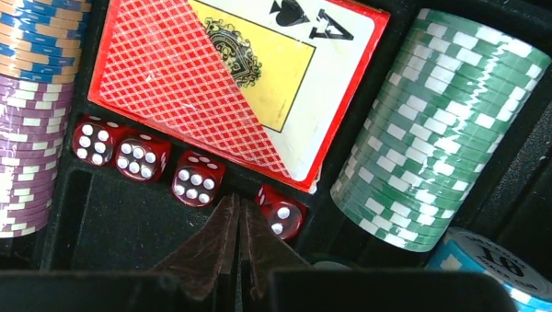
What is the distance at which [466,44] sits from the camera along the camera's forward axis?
0.110m

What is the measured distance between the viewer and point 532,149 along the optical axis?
0.502ft

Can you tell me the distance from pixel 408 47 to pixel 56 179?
14.4cm

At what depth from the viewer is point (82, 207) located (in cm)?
18.0

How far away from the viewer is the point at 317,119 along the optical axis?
13.9cm

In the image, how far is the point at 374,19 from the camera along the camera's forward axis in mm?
128

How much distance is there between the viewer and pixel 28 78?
131 mm

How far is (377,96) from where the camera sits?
13.4 centimetres

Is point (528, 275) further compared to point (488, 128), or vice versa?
point (528, 275)

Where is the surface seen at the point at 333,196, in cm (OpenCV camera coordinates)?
(2.0, 1.4, 14.1)

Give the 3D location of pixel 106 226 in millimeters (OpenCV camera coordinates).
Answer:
(-82, 34, 185)

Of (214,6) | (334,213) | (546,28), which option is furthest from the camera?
(334,213)

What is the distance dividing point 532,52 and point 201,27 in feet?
0.318

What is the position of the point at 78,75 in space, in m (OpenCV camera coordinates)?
(-0.075, -0.031, 0.147)

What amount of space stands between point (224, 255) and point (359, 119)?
0.072m

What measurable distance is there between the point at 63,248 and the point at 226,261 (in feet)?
0.427

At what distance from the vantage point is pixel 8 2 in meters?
0.120

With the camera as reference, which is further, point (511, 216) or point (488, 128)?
point (511, 216)

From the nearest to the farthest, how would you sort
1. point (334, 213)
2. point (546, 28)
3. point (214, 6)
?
1. point (546, 28)
2. point (214, 6)
3. point (334, 213)

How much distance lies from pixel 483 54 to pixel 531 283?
81 millimetres

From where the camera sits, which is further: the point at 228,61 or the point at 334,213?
the point at 334,213

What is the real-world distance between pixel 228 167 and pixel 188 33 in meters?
0.055

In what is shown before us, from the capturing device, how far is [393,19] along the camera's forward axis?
12.9 cm
